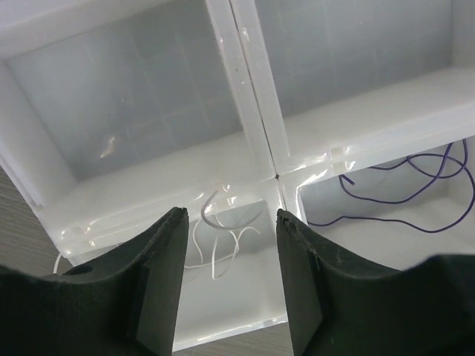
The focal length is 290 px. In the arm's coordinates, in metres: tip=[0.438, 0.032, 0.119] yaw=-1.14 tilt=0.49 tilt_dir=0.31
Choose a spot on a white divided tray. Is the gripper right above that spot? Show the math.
White divided tray: pixel (315, 196)
Going straight down, the gripper lands at: (229, 196)
Error right in the picture ≈ 0.081 m
Error up in the picture ≈ -0.040 m
Picture right, in the arm's axes = (cos(yaw), sin(yaw)) = (cos(-1.14), sin(-1.14)) = (0.418, -0.909)
Picture up, in the arm's axes = (-sin(yaw), cos(yaw)) = (0.909, 0.418)
Move = error right × picture right + error up × picture up = 0.081 × (0.418, -0.909) + (-0.040) × (0.909, 0.418) = (-0.003, -0.090) m
Goal = tip + move = (0.438, 0.032) + (-0.003, -0.090) = (0.435, -0.058) m
Length of the move = √((-0.003)² + (-0.090)²) = 0.090 m
Lined up (within 0.02 m)? 0.090 ≥ 0.02, so no
